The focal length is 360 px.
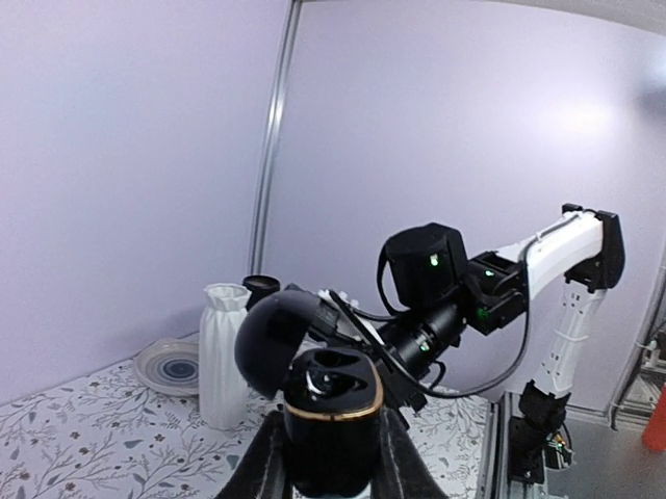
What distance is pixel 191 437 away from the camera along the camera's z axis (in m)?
0.483

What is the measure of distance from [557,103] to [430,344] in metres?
0.650

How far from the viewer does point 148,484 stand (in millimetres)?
364

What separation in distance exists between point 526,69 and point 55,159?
937 millimetres

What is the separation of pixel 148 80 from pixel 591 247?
783 mm

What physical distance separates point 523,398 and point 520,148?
1.670ft

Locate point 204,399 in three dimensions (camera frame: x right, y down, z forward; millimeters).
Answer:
(-201, 249, 510)

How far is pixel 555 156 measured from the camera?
2.107ft

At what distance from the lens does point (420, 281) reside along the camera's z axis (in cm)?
30.2

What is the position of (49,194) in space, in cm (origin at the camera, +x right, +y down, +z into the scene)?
(-45.3, -8.1, 44.7)

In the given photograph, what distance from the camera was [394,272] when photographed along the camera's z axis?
314mm

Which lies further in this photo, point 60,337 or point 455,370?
point 455,370

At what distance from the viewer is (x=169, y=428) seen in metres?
0.486

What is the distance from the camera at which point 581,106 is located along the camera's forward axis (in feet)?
1.963

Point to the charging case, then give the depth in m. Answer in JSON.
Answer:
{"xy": [331, 406], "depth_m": 0.067}

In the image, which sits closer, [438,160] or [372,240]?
[438,160]

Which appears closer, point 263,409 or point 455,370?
point 263,409

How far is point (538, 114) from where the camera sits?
0.646 meters
